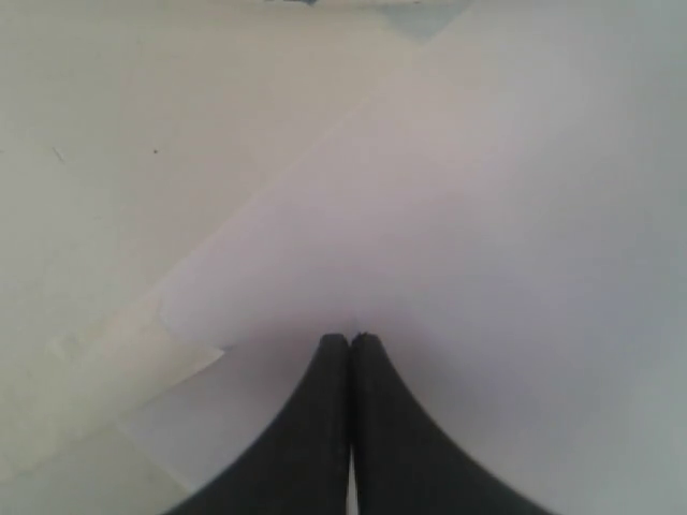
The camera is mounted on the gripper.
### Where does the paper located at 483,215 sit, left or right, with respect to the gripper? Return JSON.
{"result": "right"}

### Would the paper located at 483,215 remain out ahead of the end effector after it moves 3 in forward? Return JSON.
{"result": false}

